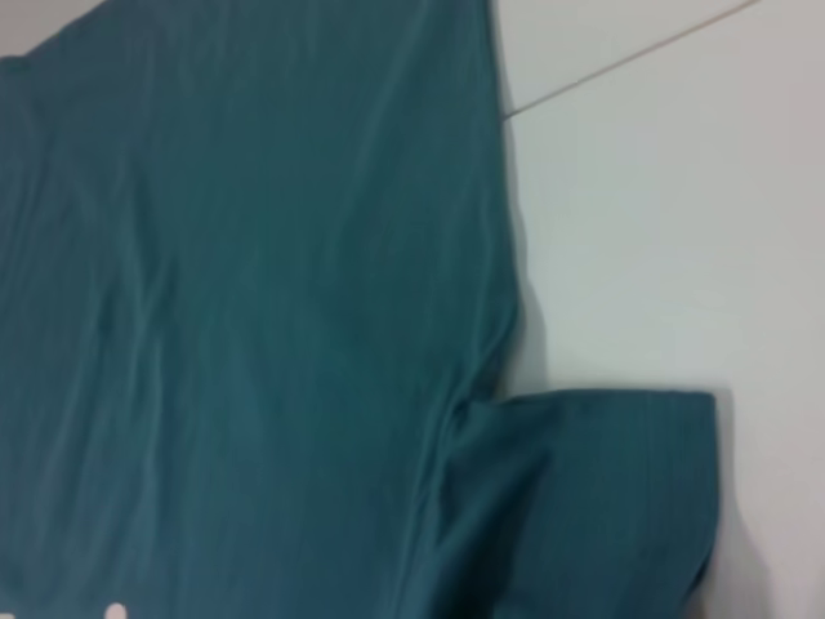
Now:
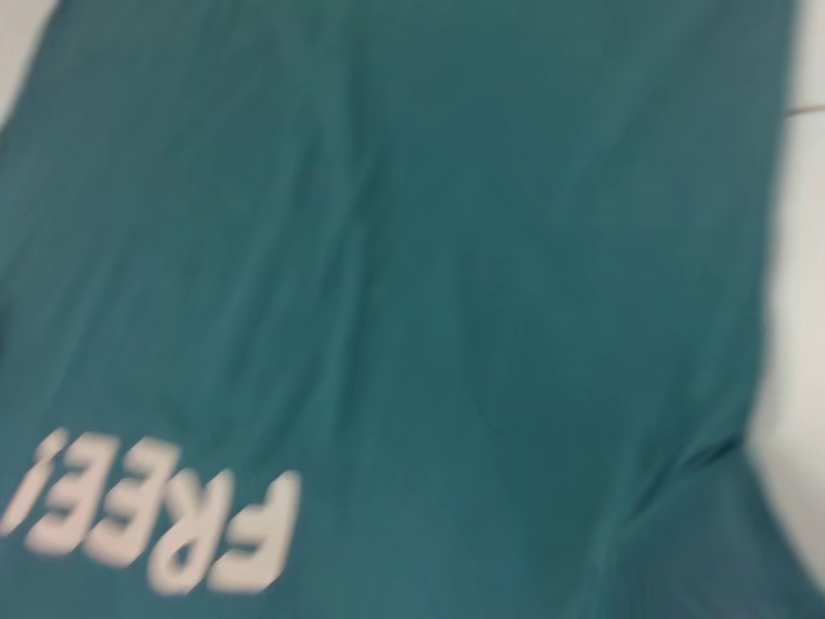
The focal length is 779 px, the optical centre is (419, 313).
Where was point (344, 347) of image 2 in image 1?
[157, 458]
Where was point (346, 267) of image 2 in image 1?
[153, 379]
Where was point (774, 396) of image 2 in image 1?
[543, 371]
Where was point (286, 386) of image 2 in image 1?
[108, 516]
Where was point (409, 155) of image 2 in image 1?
[200, 255]
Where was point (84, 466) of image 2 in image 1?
out of view
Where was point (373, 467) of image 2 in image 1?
[192, 573]
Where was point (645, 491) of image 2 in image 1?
[439, 507]
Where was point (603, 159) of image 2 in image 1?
[364, 202]
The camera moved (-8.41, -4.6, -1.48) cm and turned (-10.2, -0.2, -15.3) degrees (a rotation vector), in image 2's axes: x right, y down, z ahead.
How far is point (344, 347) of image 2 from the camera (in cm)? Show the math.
Same point in image 1: (157, 458)
Lens distortion: small
Corrected for the turn = (157, 458) rotated by (10.2, 0.2, 15.3) degrees = (152, 246)
Parallax in x = 152 - 344 = -192 px
Pixels from centre = 152 - 419 = -267 px
Depth = (focal length × move right - pixels from centre × move ahead) / parallax = (779 × (-8.41) - (-267) × (-1.48)) / (-192) = (-6551.39 - 395.16) / (-192) = -6946.55 / (-192) = 36.2 cm
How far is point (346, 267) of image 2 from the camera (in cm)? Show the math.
Same point in image 1: (153, 379)
Lens distortion: small
Corrected for the turn = (153, 379) rotated by (10.2, 0.2, 15.3) degrees = (164, 169)
Parallax in x = 164 - 346 = -182 px
Pixels from centre = 164 - 419 = -255 px
Depth = (focal length × move right - pixels from centre × move ahead) / parallax = (779 × (-8.41) - (-255) × (-1.48)) / (-182) = (-6551.39 - 377.4) / (-182) = -6928.79 / (-182) = 38.1 cm
